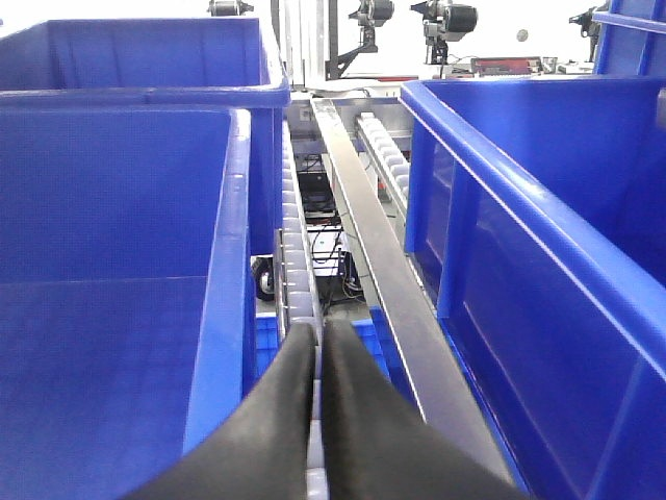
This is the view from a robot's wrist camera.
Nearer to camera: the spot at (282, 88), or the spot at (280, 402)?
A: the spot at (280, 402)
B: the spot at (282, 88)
A: the spot at (280, 402)
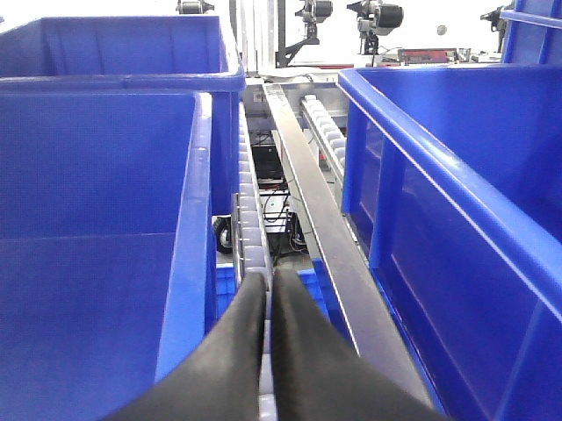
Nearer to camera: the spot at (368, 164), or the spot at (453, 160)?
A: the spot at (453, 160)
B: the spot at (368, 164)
A: the spot at (453, 160)
